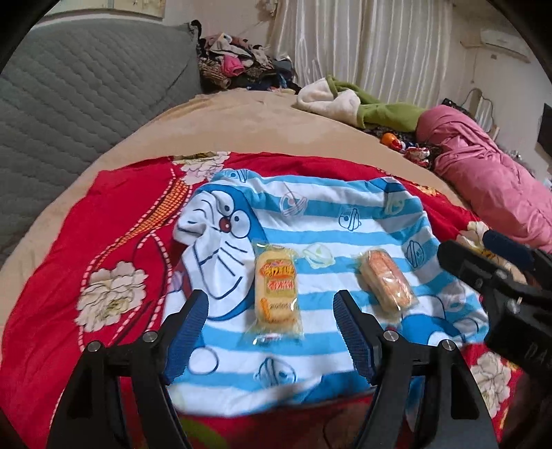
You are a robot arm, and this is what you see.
Query: In the camera's view, which way would the orange-labelled cake at (386,280) need to slide to line up with the yellow-labelled cake at (277,294): right or left?
Result: left
Query: If the orange-labelled cake at (386,280) were slid straight toward the yellow-labelled cake at (277,294), would it move right or left across the image?
Result: left
